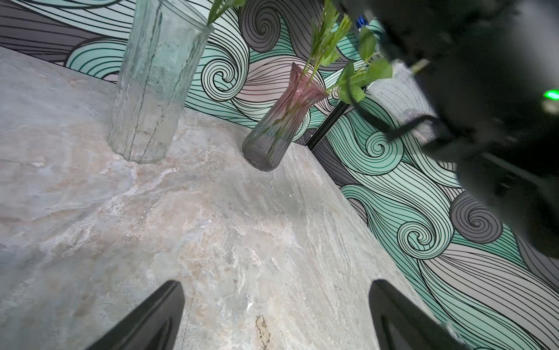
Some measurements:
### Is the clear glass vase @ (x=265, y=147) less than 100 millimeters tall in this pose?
no

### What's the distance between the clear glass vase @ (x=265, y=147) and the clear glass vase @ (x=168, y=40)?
~285 millimeters

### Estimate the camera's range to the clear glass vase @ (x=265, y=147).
~474 millimeters

